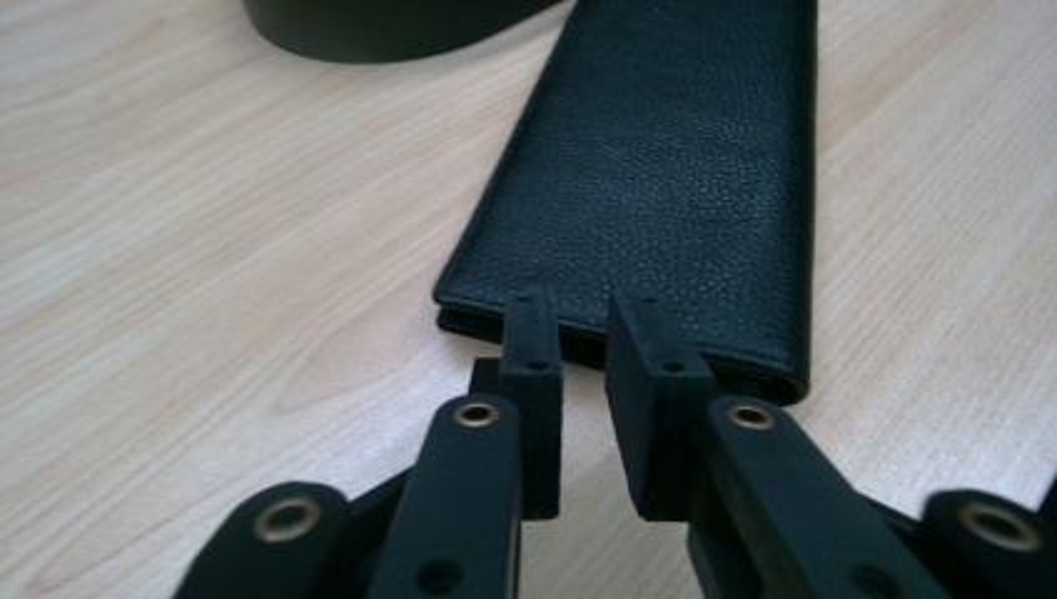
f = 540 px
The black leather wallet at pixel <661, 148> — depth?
roughly 16.7 centimeters
